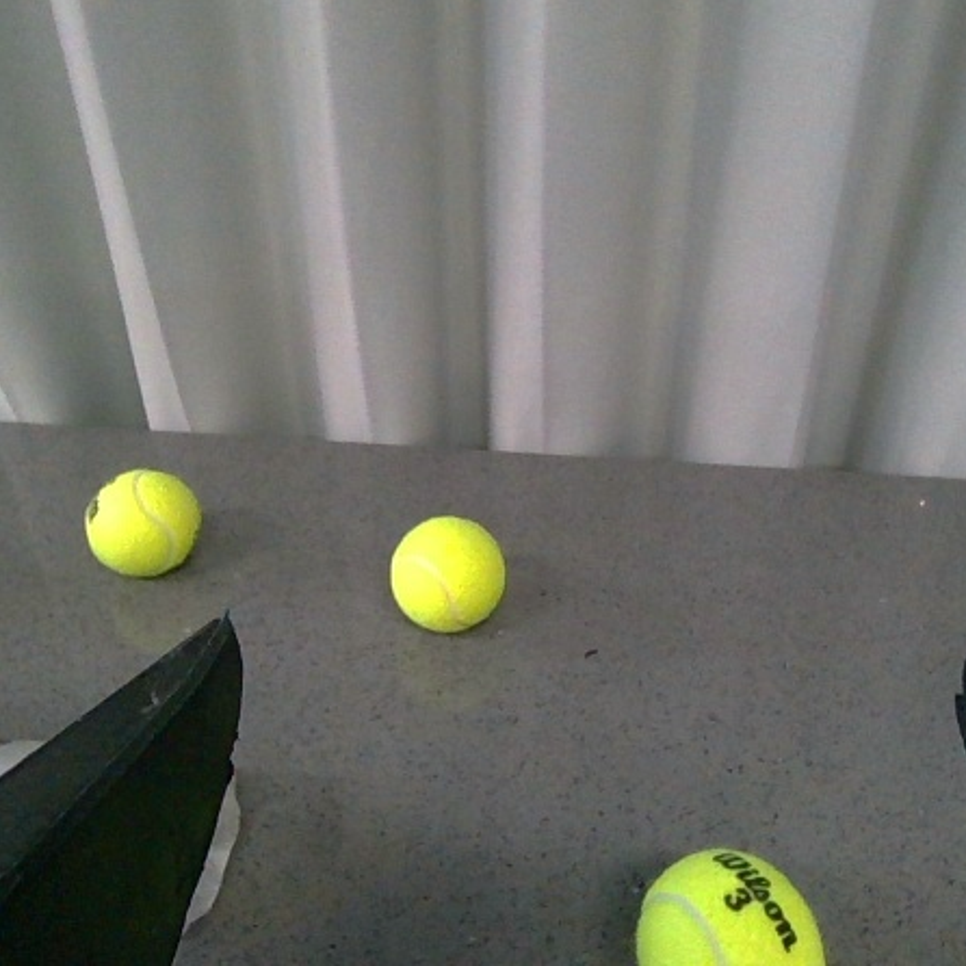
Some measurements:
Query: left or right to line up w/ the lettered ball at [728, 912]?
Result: The lettered ball at [728, 912]? right.
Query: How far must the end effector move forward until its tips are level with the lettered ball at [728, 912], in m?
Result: Roughly 0.11 m ahead of the tips.
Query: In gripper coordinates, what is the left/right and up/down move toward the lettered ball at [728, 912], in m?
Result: It's 0.07 m to the right and 0.22 m down.
